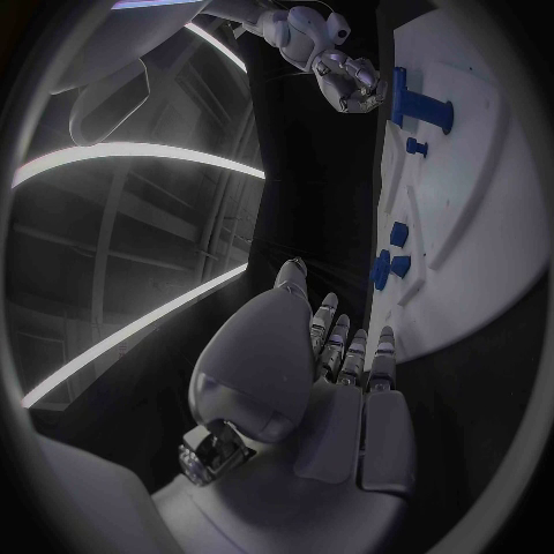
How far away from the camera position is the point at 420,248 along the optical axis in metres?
0.091

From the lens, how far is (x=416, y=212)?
0.341ft
